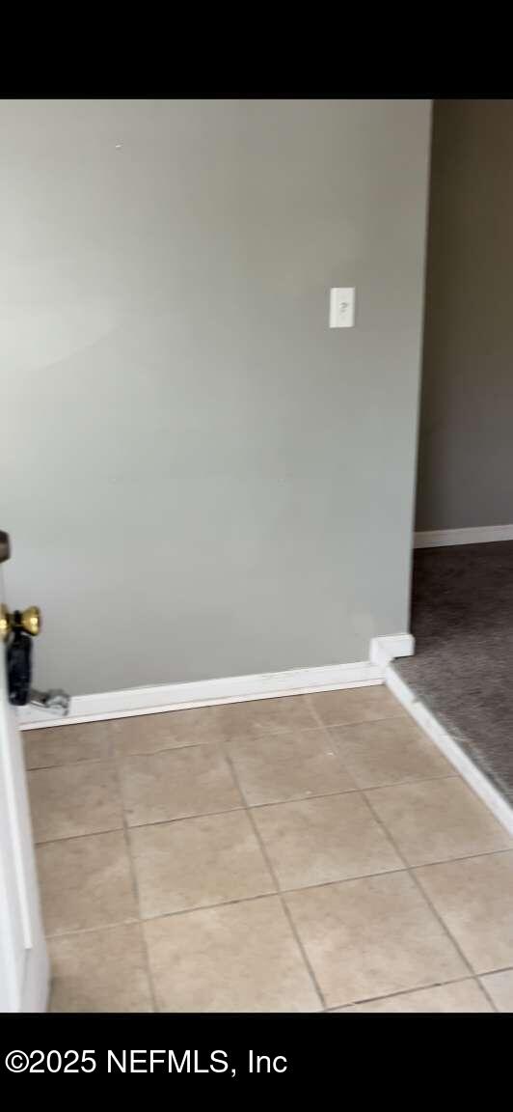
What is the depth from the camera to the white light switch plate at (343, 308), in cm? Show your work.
Edges: (342, 287), (341, 329)
Real size across the line of sight: about 11.6 cm
Size in the image = sqrt((342 - 341)^2 + (329 - 287)^2) = 42 px
Focal length: about 870 px
Distance from the camera = focal length * real size / size in the image = 870 * 11.6 / 42 = 240.3 cm
